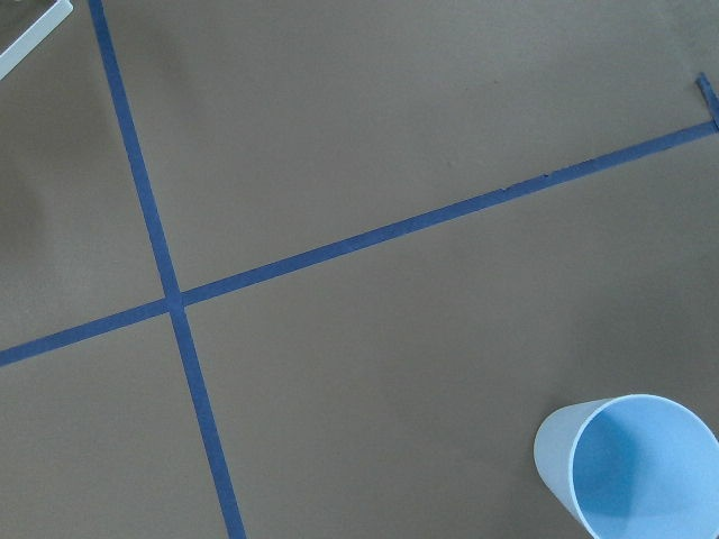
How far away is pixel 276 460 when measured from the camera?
32.4cm

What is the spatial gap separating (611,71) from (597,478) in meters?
0.278

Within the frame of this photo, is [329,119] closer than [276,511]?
No

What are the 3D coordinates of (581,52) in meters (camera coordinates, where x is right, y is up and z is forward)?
(0.160, 0.160, 0.378)

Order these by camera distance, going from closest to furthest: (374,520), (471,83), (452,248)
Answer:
(374,520), (452,248), (471,83)

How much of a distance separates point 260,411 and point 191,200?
14.9 centimetres

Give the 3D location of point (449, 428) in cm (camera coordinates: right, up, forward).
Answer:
(5.6, -9.8, 32.7)

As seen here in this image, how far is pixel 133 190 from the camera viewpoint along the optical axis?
357 millimetres

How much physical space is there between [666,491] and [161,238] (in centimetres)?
33.6

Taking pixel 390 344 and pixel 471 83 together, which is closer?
pixel 390 344

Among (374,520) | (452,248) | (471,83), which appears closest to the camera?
(374,520)

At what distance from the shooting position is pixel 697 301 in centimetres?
34.2

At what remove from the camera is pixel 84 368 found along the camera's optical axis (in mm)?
334

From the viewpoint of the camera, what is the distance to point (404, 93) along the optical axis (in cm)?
37.1

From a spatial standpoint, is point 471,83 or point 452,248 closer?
point 452,248

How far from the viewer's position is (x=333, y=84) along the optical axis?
373 millimetres

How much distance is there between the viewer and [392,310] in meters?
0.342

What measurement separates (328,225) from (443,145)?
98 mm

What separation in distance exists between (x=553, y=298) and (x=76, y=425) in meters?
0.315

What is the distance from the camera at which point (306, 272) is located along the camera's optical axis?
0.347 m

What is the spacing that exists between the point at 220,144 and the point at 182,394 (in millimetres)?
171

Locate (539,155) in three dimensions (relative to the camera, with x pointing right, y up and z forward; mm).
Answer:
(124, 81, 362)

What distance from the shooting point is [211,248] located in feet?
1.147
